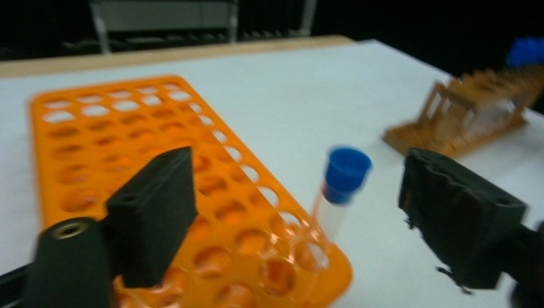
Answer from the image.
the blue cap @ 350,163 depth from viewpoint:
105 mm
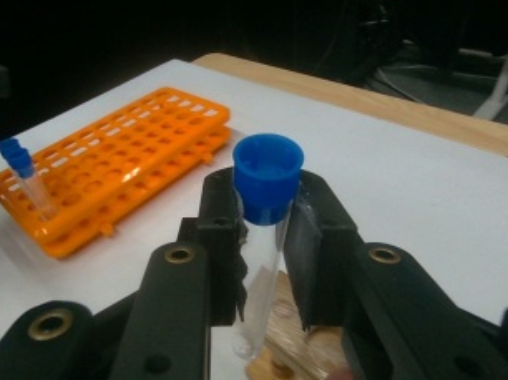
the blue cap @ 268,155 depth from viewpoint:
75 mm
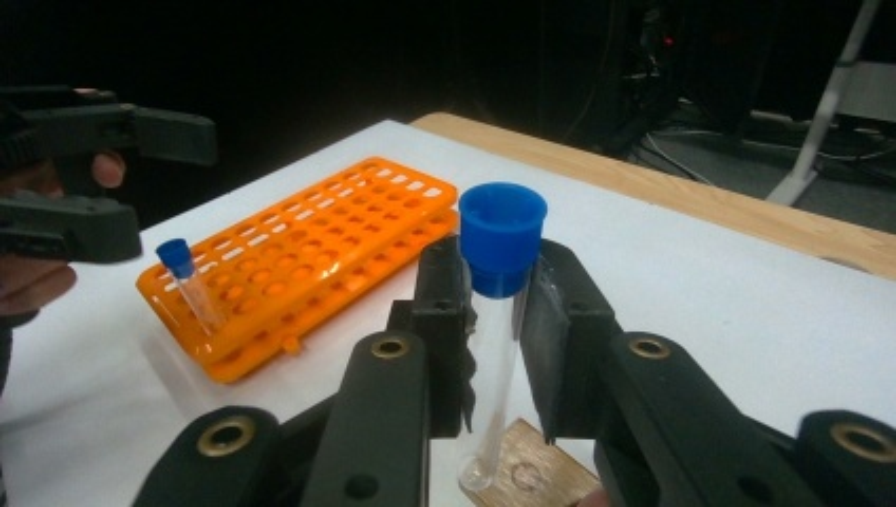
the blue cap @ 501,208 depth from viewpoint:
74 mm
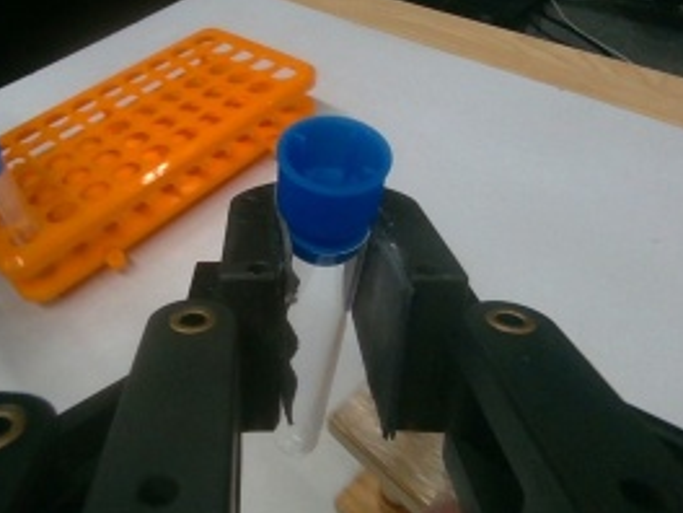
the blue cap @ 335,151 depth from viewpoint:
72 mm
